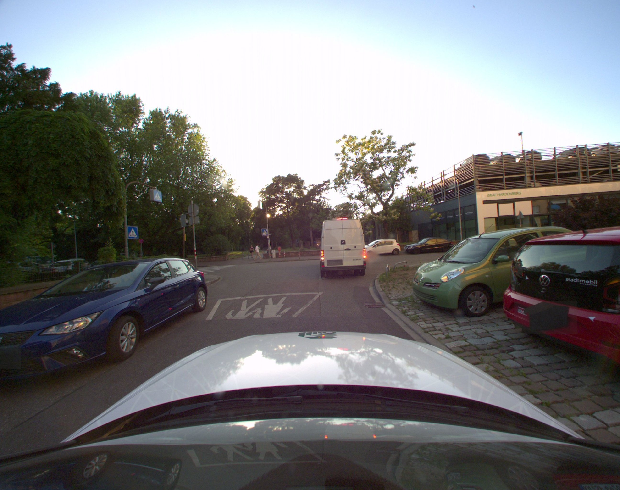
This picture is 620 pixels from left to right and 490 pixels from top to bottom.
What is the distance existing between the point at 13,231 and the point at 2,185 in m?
2.93

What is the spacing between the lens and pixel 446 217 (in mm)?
30373

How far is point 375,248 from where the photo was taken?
22.1 metres

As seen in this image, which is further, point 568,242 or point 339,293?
point 339,293

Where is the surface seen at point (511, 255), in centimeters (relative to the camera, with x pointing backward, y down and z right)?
(-342, 18, 291)

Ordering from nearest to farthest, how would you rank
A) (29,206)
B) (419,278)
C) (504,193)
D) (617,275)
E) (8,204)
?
(617,275), (419,278), (8,204), (29,206), (504,193)

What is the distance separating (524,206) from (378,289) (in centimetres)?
2713

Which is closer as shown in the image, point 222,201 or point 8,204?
point 8,204

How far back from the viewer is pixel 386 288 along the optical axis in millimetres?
7176

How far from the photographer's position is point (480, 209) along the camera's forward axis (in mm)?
24645

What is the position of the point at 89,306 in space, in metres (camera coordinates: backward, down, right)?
(-3.06, 0.82, -2.97)

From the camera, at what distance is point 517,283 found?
312cm

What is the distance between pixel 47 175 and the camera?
20.0ft

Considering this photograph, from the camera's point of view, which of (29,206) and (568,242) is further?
(29,206)

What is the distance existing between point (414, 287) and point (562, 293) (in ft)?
9.68

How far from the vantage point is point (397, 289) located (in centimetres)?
700

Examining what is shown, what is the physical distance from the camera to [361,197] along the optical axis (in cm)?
2452

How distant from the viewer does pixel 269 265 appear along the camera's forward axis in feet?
59.4

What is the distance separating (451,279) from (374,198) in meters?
20.0

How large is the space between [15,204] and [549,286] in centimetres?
1083

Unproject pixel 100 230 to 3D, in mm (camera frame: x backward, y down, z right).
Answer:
(-31642, -1748, -29173)

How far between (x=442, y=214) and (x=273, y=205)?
88.3ft

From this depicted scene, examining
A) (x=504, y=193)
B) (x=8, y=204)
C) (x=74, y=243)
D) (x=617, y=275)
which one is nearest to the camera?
(x=617, y=275)
